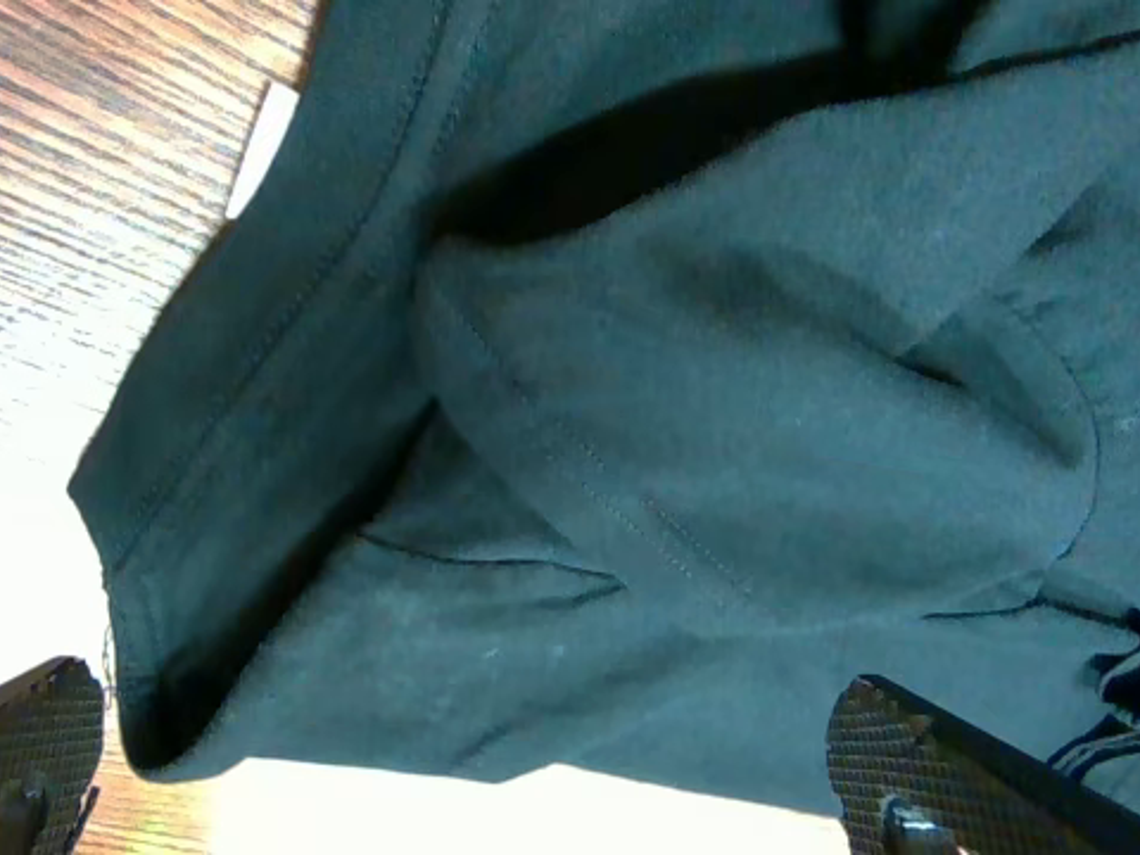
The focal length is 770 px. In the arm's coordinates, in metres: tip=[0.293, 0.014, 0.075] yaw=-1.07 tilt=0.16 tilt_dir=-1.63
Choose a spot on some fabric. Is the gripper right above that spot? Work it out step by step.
Fabric: pixel (670, 402)
Going straight down, the gripper lands at: (417, 395)
Error right in the picture ≈ 0.051 m
Error up in the picture ≈ 0.002 m
Picture right, in the arm's axes = (cos(yaw), sin(yaw)) = (cos(-1.07), sin(-1.07)) = (0.480, -0.877)
Picture up, in the arm's axes = (-sin(yaw), cos(yaw)) = (0.877, 0.480)
Move = error right × picture right + error up × picture up = 0.051 × (0.480, -0.877) + 0.002 × (0.877, 0.480) = (0.026, -0.044) m
Target = tip + move = (0.293, 0.014) + (0.026, -0.044) = (0.319, -0.030) m
Length of the move = √(0.026² + (-0.044)²) = 0.051 m
Lined up (within 0.02 m)? 0.051 ≥ 0.02, so no
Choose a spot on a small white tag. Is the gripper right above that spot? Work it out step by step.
Small white tag: pixel (274, 115)
Going straight down, the gripper lands at: (417, 395)
Error right in the picture ≈ -0.023 m
Error up in the picture ≈ 0.055 m
Picture right, in the arm's axes = (cos(yaw), sin(yaw)) = (cos(-1.07), sin(-1.07)) = (0.480, -0.877)
Picture up, in the arm's axes = (-sin(yaw), cos(yaw)) = (0.877, 0.480)
Move = error right × picture right + error up × picture up = -0.023 × (0.480, -0.877) + 0.055 × (0.877, 0.480) = (0.037, 0.047) m
Target = tip + move = (0.293, 0.014) + (0.037, 0.047) = (0.330, 0.061) m
Length of the move = √(0.037² + 0.047²) = 0.060 m
Lined up (within 0.02 m)? 0.060 ≥ 0.02, so no
